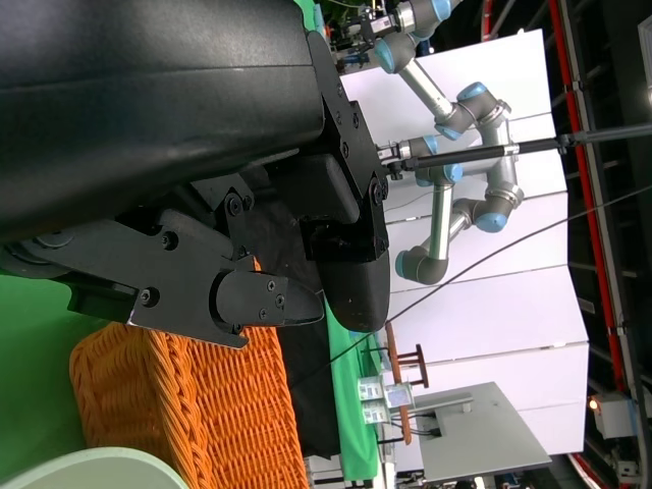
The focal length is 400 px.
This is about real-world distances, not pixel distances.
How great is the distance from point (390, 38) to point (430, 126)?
63.4 cm

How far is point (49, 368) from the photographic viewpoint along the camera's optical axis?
0.23 meters

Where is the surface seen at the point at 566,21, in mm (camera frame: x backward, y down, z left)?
(-3966, -2265, -2367)

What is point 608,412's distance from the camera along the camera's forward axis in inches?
155.08

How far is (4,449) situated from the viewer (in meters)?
0.20

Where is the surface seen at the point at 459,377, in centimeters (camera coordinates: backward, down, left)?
(-207.1, 68.9, -66.4)

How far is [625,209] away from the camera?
3.63m

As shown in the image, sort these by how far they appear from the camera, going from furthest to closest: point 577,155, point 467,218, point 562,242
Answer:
point 577,155 > point 562,242 > point 467,218

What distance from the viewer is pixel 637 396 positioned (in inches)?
148.83

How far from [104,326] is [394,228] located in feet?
6.05

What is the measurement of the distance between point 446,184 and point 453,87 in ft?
2.47

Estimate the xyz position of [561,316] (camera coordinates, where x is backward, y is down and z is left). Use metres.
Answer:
(-1.997, 0.358, -1.160)

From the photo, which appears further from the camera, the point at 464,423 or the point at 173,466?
the point at 464,423

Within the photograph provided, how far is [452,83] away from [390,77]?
11.86 inches

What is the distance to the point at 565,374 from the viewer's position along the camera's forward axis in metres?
2.01

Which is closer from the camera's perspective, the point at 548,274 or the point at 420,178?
the point at 420,178

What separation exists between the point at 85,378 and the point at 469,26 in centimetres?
628.7

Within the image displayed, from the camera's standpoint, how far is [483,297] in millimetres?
2081

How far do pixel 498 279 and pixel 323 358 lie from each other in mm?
1491

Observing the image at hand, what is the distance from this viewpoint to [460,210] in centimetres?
174.4

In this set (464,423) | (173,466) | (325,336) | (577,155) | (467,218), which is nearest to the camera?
(173,466)

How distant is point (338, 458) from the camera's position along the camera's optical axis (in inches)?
35.53
